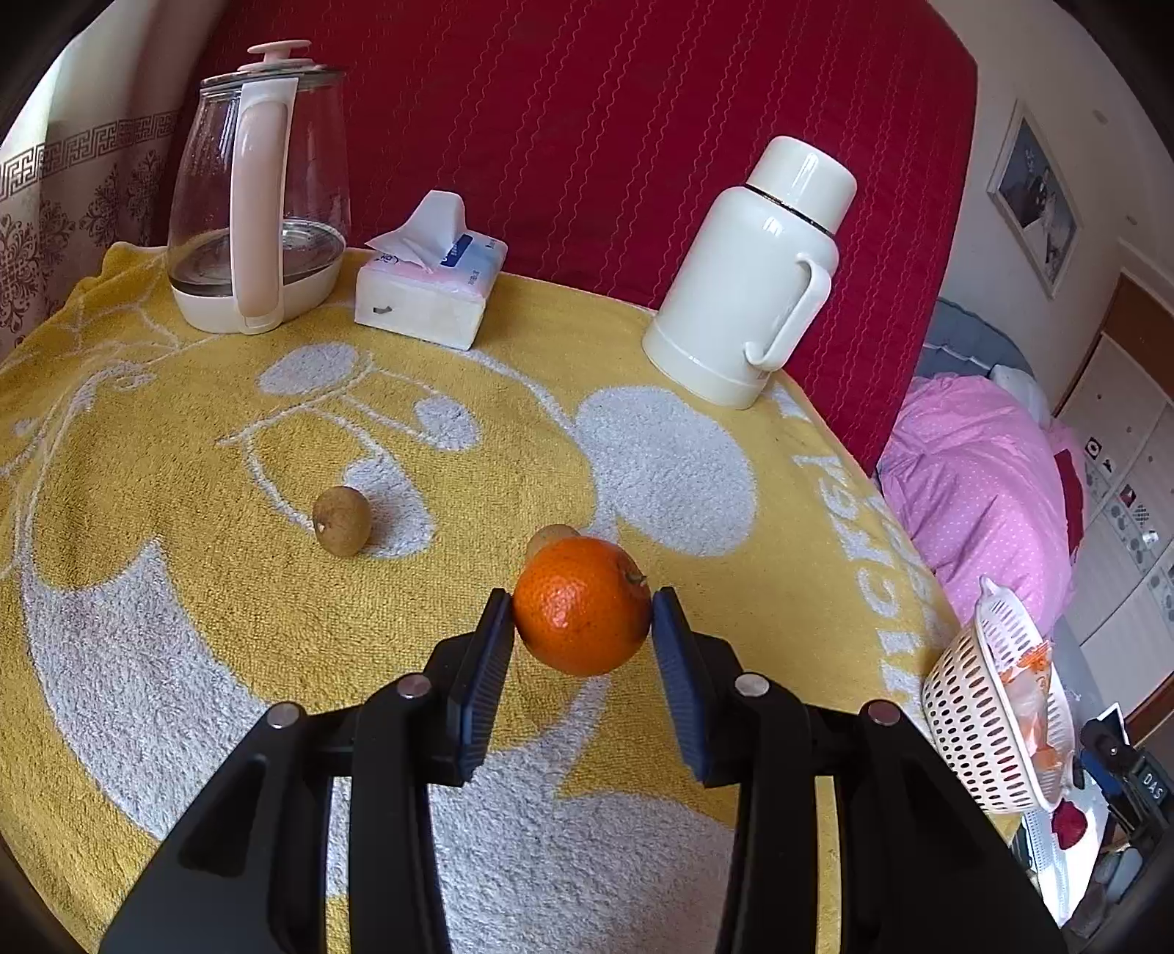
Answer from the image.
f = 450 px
Prompt: Pulled directly away from the camera, would the round orange located at [580, 597] lead the way ahead of the tissue pack?
Response: no

Prompt: To push the round orange located at [580, 597] toward the small brown round fruit located at [340, 508], should I put my hand on the left or right side of the round orange located at [580, 597], as seen from the camera?
Response: right

Prompt: If this image were projected onto a see-through screen, is the small brown round fruit located at [340, 508] on the right or left for viewers behind the screen?
Response: right

Prompt: Someone ordered these by distance from the lens, farthest first: the round orange located at [580, 597], then the tissue pack. Is that wrong or correct?
Response: wrong

